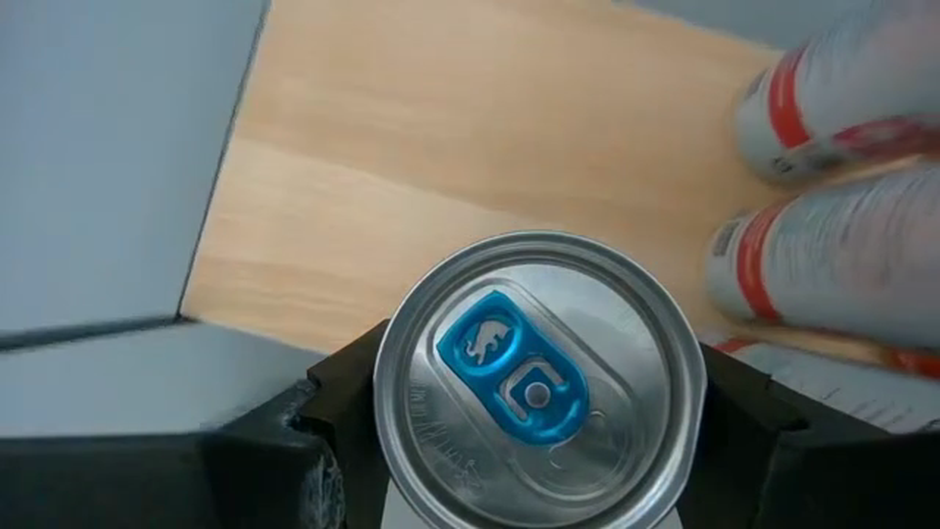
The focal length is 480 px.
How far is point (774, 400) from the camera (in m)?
0.070
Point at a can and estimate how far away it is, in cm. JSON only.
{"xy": [840, 108], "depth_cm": 15.9}
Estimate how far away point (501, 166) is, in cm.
21.6
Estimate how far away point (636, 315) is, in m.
0.078
